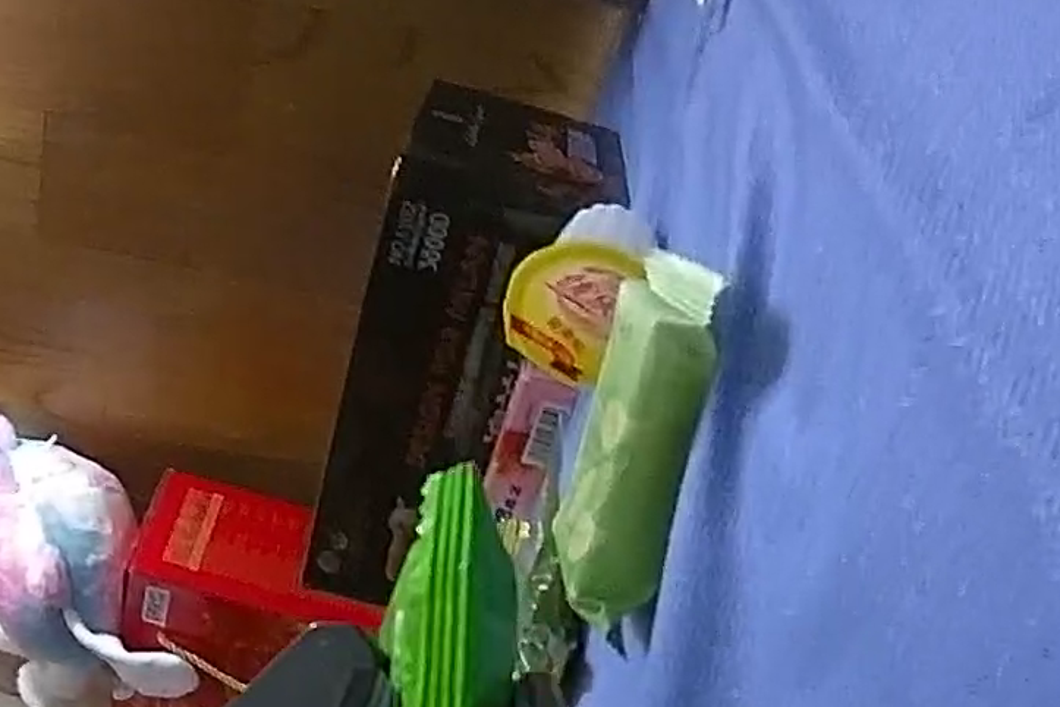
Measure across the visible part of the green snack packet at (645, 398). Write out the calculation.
Real span: about 8.5 cm
Edge pixels: (589, 622), (681, 258)
Span in the image = sqrt((681 - 589)^2 + (622 - 258)^2) = 375 px
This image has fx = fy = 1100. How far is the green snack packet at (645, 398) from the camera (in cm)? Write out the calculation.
Depth = focal length * real span / span in the image = 1100 * 8.5 / 375 = 24.9 cm
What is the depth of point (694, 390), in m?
0.230
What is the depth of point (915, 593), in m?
0.144
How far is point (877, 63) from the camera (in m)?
0.178
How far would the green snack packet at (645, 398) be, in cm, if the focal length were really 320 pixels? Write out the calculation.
Depth = focal length * real span / span in the image = 320 * 8.5 / 375 = 7.3 cm
